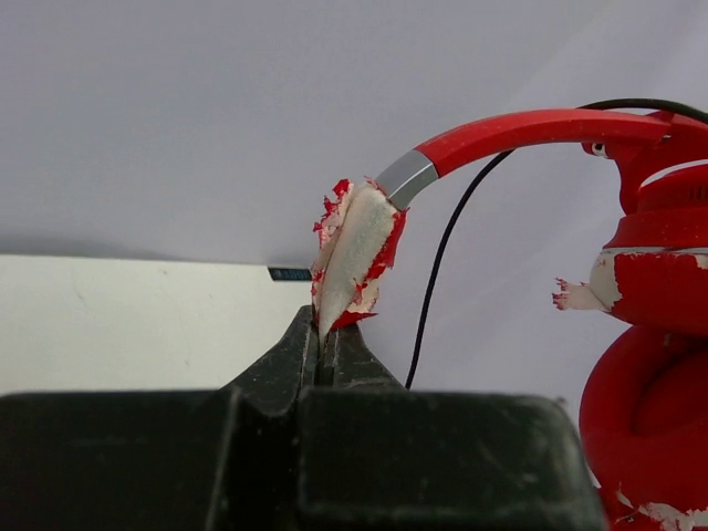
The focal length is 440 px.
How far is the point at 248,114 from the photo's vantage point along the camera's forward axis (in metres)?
0.531

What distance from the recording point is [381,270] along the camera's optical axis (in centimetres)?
11.7

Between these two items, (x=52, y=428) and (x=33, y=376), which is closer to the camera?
(x=52, y=428)

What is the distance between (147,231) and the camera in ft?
2.078

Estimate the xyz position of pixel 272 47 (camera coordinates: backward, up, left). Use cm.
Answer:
(-46.9, 24.2, 7.9)

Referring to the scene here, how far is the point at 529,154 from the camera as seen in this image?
0.693 meters

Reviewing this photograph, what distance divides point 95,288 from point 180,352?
0.147 metres

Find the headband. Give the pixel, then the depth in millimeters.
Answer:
[520,131], 114 millimeters

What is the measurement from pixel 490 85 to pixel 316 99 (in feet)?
0.975

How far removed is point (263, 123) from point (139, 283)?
30.7cm

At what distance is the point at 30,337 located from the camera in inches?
20.26

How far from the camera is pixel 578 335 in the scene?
64.2 centimetres

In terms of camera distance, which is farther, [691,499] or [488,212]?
[488,212]

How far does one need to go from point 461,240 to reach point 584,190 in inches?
8.19

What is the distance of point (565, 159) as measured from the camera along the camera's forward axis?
657 mm

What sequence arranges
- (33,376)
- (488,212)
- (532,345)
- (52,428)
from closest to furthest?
1. (52,428)
2. (33,376)
3. (532,345)
4. (488,212)

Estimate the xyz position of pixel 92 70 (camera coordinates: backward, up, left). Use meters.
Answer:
(-0.410, 0.191, 0.242)

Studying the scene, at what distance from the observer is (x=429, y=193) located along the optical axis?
2.663ft
